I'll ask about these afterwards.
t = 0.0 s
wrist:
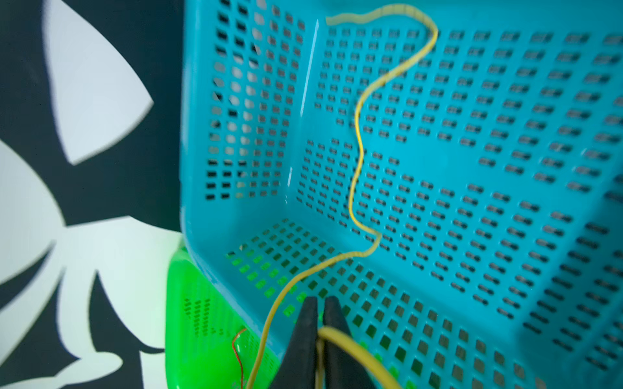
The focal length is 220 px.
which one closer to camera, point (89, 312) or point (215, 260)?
Point (215, 260).
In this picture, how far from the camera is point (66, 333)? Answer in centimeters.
Around 22.2 cm.
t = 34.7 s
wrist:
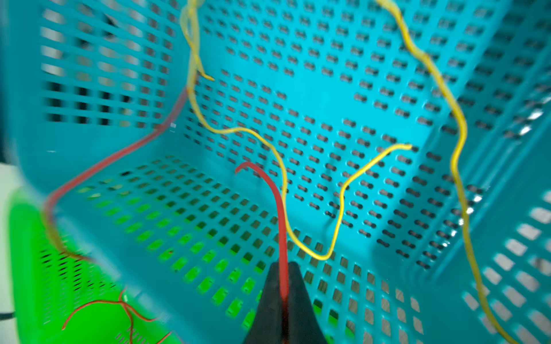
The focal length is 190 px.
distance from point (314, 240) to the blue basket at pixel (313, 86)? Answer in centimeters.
Around 11.4 cm.
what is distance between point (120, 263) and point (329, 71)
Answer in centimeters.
Around 17.9 cm.
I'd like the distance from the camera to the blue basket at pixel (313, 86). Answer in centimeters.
Around 14.9 cm.
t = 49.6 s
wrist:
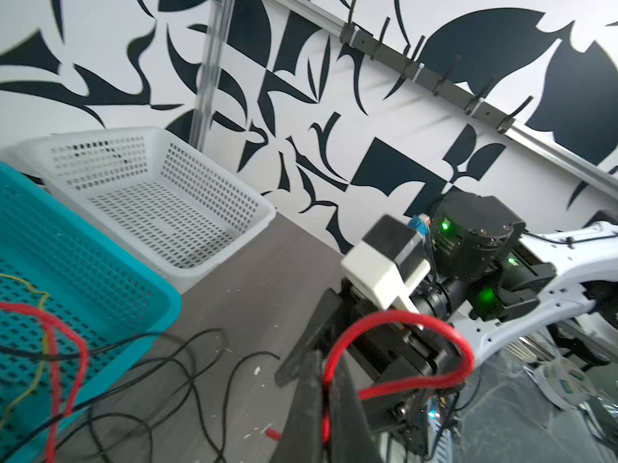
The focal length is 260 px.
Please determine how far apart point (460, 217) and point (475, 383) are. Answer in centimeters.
Around 58.5 cm.
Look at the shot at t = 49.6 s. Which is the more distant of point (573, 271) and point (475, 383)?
Point (475, 383).
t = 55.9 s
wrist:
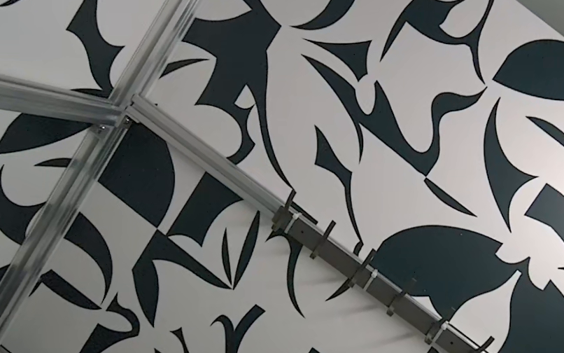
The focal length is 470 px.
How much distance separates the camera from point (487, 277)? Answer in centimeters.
Around 70.7 cm.
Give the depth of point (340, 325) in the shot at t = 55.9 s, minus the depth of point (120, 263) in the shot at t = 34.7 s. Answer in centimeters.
67.2 cm.
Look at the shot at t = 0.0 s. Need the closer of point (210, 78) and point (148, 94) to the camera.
Point (210, 78).
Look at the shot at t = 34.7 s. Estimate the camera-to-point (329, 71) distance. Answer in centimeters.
Around 14.8 cm.
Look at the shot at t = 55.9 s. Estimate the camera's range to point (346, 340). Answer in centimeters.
Around 77.6 cm.
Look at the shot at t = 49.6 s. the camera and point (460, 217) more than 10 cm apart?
Yes.
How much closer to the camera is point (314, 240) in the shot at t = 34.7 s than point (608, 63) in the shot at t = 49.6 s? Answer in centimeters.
27.3 cm.
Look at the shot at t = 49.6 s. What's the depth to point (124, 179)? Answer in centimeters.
Around 57.3 cm.
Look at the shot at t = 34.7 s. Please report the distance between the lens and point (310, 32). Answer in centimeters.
Around 14.3 cm.
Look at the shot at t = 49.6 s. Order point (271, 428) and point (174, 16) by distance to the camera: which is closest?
Point (271, 428).
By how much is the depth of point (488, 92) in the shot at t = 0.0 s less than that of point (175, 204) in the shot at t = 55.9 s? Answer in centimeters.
71.4 cm.
